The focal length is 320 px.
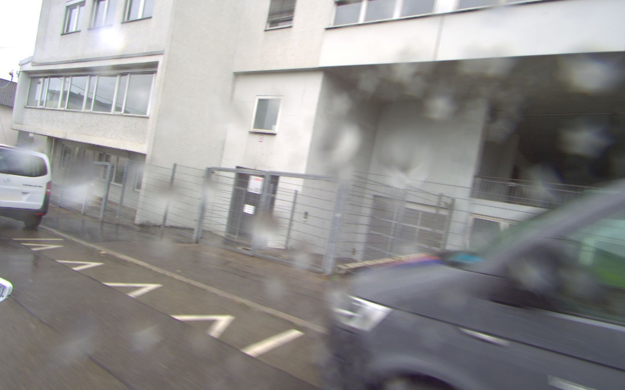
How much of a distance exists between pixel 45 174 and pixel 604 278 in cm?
1022

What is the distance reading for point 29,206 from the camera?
7.36 metres

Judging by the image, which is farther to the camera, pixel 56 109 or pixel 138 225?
pixel 56 109

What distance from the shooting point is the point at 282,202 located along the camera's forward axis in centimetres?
1233

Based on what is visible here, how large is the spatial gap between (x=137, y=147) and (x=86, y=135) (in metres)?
5.27

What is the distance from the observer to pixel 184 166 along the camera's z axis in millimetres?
13286

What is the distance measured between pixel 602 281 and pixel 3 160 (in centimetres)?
1021

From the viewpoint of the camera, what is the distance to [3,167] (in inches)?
289

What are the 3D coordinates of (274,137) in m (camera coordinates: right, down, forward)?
(-1.58, -2.55, 12.81)

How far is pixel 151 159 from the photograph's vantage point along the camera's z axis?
40.7ft

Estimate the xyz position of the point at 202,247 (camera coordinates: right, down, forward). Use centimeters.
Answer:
(-293, 110, 845)

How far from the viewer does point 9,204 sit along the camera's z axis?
7.05 m

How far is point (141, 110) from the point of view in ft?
72.2

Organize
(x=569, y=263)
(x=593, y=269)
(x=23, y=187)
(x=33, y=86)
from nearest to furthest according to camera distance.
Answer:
(x=569, y=263) < (x=593, y=269) < (x=23, y=187) < (x=33, y=86)

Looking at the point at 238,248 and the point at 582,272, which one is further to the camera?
the point at 238,248

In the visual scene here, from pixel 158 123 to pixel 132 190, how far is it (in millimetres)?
6079

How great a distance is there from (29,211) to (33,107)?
1862 cm

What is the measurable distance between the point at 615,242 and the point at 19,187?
10297 millimetres

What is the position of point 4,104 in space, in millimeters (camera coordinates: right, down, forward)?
(-34464, -10631, 35813)

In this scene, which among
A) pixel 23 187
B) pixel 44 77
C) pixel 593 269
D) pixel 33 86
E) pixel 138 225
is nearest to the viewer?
pixel 593 269

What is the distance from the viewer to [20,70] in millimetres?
20162

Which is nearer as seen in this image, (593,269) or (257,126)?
(593,269)

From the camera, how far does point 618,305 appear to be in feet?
8.01
